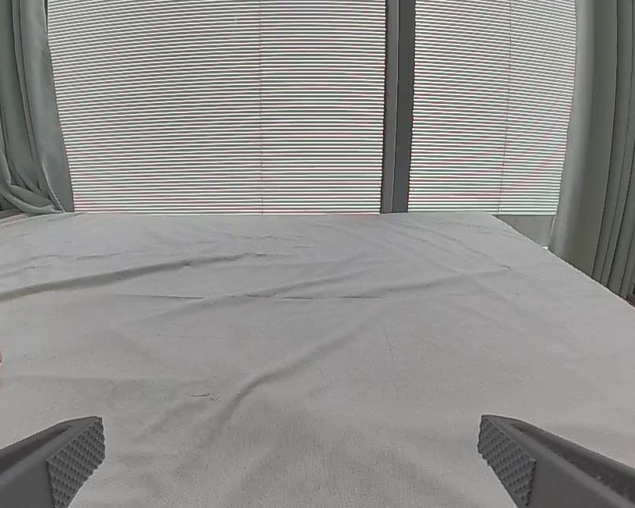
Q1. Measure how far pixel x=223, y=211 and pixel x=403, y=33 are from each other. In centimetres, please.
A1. About 95.0 centimetres, straight-line.

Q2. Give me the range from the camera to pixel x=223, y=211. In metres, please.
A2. Approximately 1.557 metres.

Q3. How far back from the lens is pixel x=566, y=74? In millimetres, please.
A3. Its depth is about 1380 millimetres.

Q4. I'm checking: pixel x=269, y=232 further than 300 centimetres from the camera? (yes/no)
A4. No.

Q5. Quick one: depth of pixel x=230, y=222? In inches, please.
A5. Roughly 53.1 inches.

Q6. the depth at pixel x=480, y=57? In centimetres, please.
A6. It's about 135.9 centimetres away.

